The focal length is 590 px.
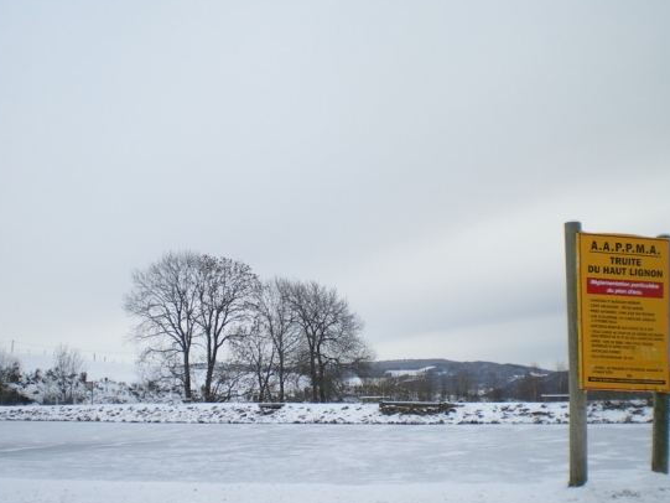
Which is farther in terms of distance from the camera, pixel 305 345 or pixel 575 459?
pixel 305 345

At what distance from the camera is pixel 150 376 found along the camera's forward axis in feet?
165

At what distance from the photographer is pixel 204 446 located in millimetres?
16943

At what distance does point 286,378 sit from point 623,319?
46.9 meters

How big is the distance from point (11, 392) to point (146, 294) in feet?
40.9

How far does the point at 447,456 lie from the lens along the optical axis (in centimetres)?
1355

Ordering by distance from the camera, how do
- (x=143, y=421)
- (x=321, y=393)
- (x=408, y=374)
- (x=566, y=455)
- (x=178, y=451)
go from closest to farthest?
(x=566, y=455), (x=178, y=451), (x=143, y=421), (x=321, y=393), (x=408, y=374)

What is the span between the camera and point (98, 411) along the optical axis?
35971 mm

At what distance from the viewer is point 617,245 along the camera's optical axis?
714cm

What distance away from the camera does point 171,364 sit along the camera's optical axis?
48.8 metres

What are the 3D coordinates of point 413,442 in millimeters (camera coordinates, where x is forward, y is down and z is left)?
(17045, 5518, -2248)

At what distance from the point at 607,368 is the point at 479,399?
4060 centimetres

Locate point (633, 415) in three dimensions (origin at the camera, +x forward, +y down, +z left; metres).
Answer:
(24.24, 6.74, -12.24)

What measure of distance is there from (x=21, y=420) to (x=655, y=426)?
117 feet

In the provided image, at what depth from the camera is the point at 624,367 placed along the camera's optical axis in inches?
274

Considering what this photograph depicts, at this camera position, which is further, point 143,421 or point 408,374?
point 408,374

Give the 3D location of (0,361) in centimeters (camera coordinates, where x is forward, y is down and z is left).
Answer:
(5105, 948, 2888)

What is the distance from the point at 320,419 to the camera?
29.3 m

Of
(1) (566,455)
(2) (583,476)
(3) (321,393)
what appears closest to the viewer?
(2) (583,476)

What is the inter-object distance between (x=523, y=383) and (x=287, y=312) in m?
25.6

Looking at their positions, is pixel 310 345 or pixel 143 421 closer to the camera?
pixel 143 421

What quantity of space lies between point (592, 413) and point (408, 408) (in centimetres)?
829

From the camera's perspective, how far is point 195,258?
167 ft
